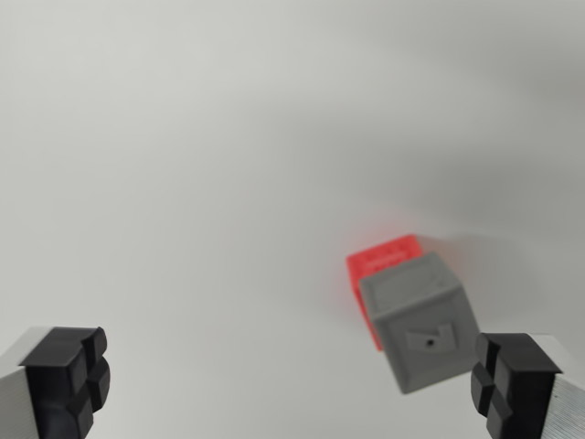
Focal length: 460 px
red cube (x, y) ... (379, 261)
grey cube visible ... Yes.
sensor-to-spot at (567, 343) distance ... 15.0 in.
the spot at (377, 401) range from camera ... 15.9 in.
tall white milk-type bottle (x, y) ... Not visible.
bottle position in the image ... Not visible.
